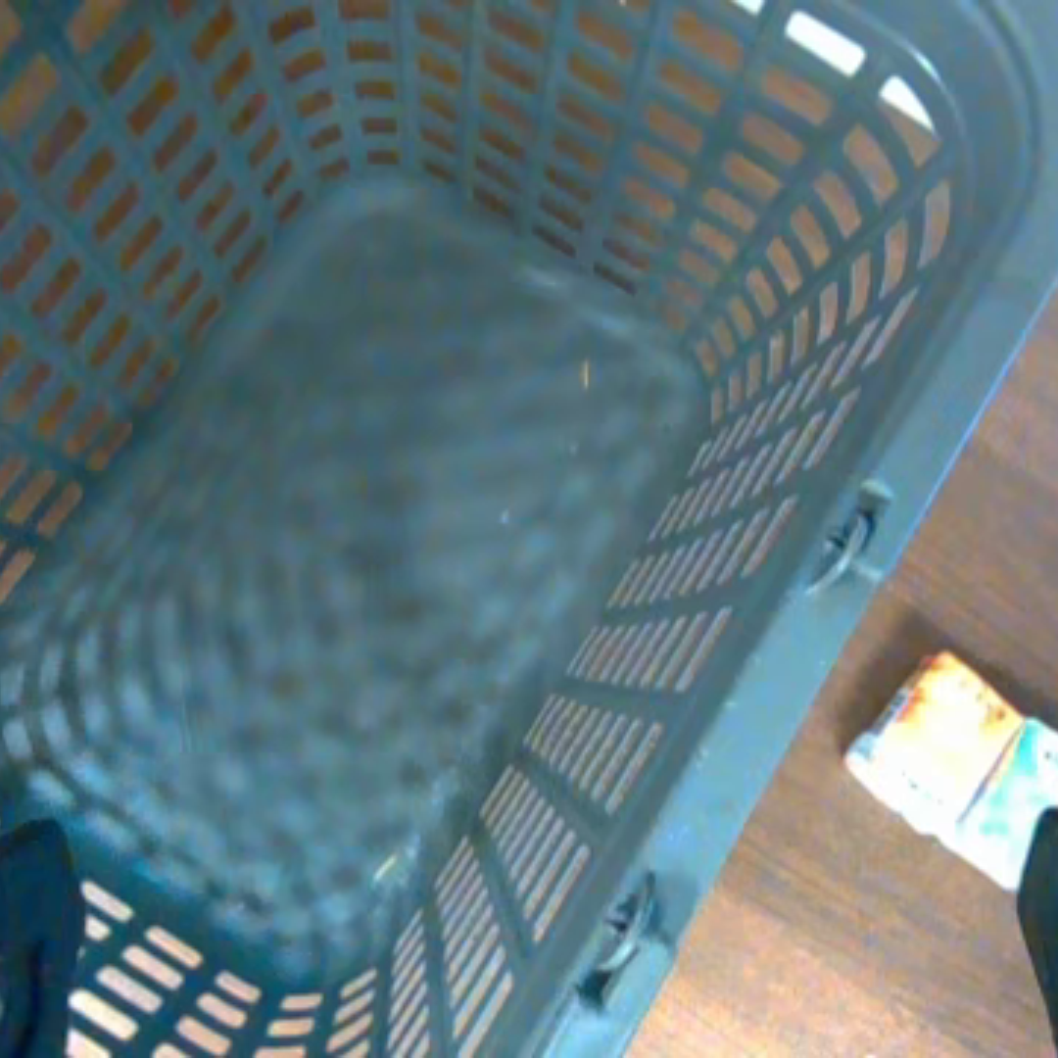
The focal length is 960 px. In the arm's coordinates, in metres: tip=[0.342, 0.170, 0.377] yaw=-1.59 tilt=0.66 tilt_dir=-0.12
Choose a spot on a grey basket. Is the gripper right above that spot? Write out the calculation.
Grey basket: at (389, 671)
Spot straight below the gripper: (493, 755)
Offset right in the picture ≈ -0.051 m
Offset up in the picture ≈ 0.039 m
Picture right, in the arm's axes = (cos(yaw), sin(yaw)) = (cos(-1.59), sin(-1.59)) = (-0.019, -1.000)
Picture up, in the arm's axes = (-sin(yaw), cos(yaw)) = (1.000, -0.019)
Move = offset right · picture right + offset up · picture up = -0.051 · (-0.019, -1.000) + 0.039 · (1.000, -0.019) = (0.040, 0.050) m
New position = tip + move = (0.342, 0.170) + (0.040, 0.050) = (0.382, 0.220) m
Length of the move = √(0.040² + 0.050²) = 0.064 m
Lined up (within 0.02 m)? 0.064 ≥ 0.02, so no
